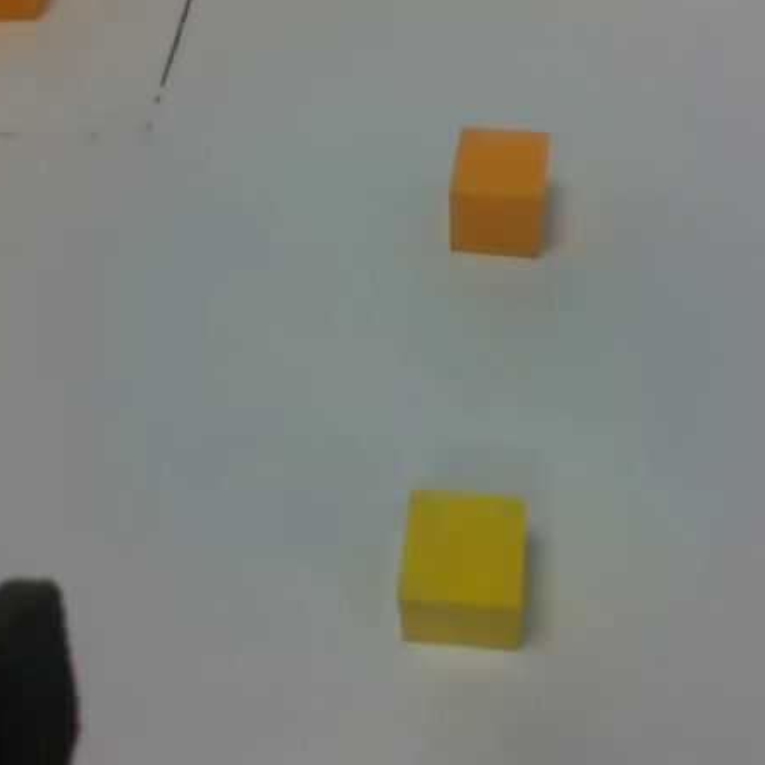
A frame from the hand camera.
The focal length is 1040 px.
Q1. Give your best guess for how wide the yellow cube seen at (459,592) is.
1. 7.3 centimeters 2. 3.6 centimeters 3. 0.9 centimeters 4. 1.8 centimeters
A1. 2.

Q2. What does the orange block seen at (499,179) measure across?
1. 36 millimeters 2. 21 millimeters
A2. 1.

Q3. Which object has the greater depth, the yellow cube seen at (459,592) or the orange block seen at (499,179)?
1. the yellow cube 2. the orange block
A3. 2.

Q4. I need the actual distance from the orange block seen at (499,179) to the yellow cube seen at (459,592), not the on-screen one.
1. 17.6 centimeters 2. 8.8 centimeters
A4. 1.

